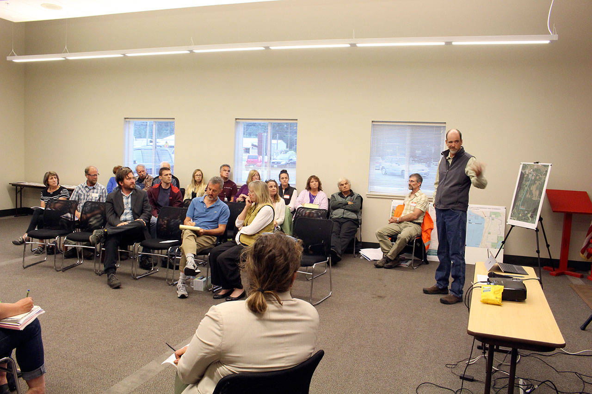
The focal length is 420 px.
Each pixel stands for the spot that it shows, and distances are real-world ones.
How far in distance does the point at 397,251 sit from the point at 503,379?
10.5 feet

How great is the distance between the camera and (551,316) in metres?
2.12

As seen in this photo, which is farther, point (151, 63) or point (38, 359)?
point (151, 63)

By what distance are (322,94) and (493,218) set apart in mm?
3366

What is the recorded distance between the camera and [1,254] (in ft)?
19.0

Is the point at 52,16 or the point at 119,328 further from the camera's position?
the point at 52,16

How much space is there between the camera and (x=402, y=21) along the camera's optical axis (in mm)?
6609

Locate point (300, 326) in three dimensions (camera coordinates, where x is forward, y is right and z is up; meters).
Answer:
(1.43, 0.02, -0.45)

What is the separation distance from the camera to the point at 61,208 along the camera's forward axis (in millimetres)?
5441

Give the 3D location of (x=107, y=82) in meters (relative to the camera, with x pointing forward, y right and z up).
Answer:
(8.32, -3.79, 2.30)

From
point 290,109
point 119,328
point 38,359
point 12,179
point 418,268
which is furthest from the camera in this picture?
point 12,179

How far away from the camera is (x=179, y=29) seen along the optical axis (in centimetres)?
775

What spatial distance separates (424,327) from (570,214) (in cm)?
364

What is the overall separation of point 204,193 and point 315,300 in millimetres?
3567

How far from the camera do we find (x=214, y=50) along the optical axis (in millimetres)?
6215

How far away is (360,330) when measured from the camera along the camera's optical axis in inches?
140

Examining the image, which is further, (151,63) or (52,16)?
(151,63)

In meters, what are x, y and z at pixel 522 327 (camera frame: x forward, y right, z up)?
(1.97, 1.08, -0.62)

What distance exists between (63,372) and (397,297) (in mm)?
3181

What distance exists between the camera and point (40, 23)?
8797 millimetres

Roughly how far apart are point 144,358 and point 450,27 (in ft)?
20.3

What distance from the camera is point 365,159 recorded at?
22.8 feet

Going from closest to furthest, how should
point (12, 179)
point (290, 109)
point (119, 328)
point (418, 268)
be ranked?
point (119, 328), point (418, 268), point (290, 109), point (12, 179)
